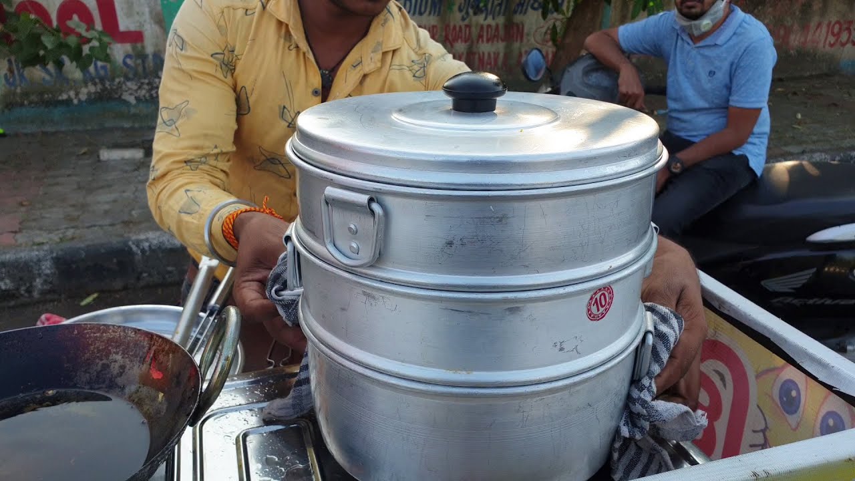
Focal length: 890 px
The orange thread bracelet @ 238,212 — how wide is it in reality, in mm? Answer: 65 mm
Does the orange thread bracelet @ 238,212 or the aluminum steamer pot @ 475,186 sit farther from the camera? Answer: the orange thread bracelet
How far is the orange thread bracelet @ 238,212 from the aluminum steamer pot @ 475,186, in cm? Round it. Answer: 48 cm
